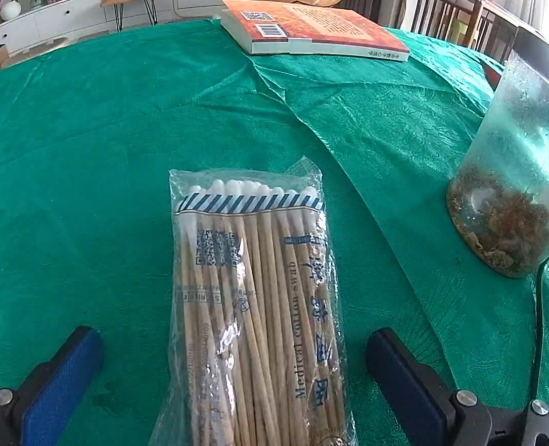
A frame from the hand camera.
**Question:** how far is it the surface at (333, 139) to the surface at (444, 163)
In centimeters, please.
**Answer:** 8.5

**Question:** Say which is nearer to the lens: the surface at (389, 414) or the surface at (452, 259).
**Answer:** surface at (389, 414)

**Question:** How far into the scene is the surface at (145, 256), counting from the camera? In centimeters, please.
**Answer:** 12.6

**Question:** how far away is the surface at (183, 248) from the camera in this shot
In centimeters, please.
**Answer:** 10.5

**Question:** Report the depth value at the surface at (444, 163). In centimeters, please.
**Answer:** 19.8

